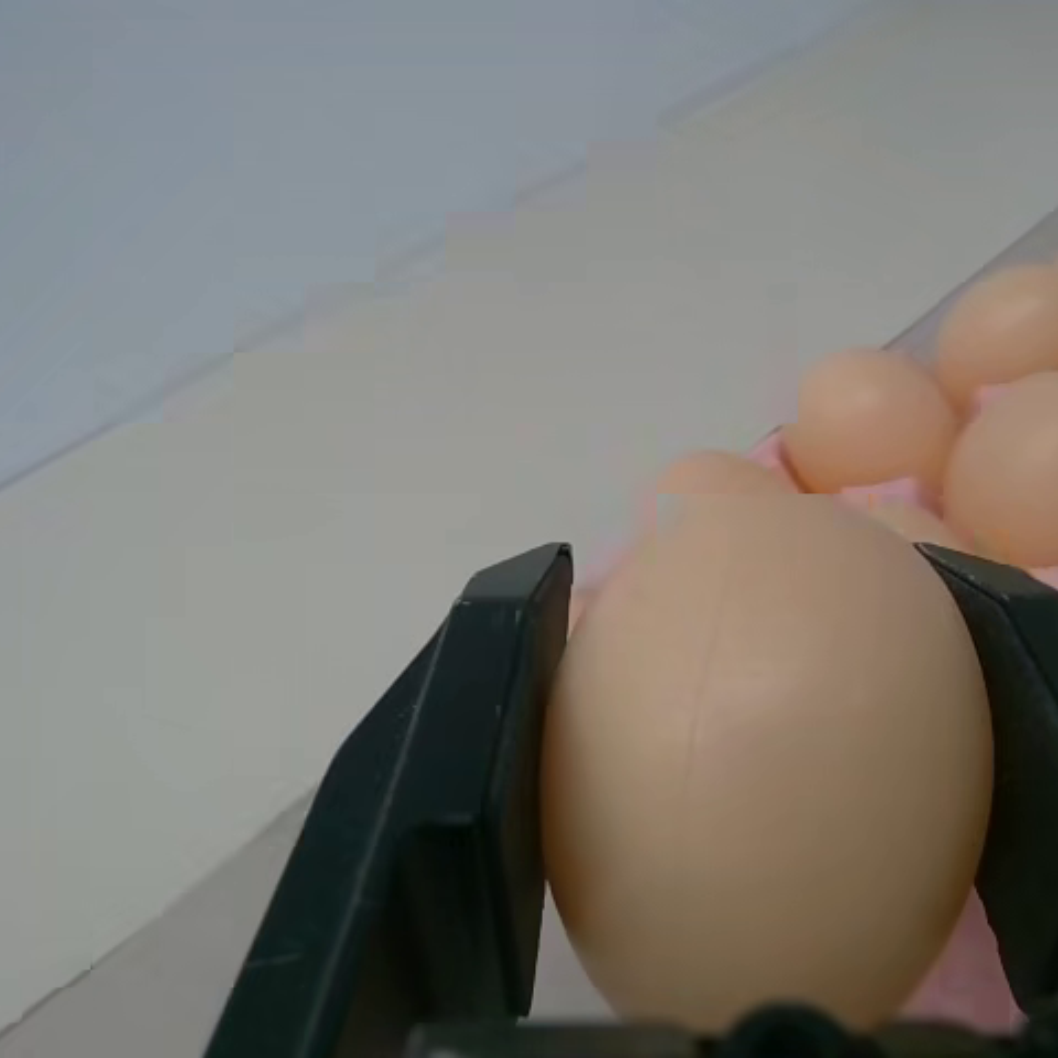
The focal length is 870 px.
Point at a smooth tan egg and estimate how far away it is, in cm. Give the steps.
Pixel: (768, 728)
Opposite edges: (543, 763), (990, 763)
Size in the image = 990 - 543 = 447 px
Physical size ≈ 3.8 cm
Distance = focal length · physical size / size in the image = 870 · 3.8 / 447 = 7.4 cm
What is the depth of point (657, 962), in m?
0.07
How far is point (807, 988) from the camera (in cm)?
6.7
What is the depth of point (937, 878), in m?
0.07
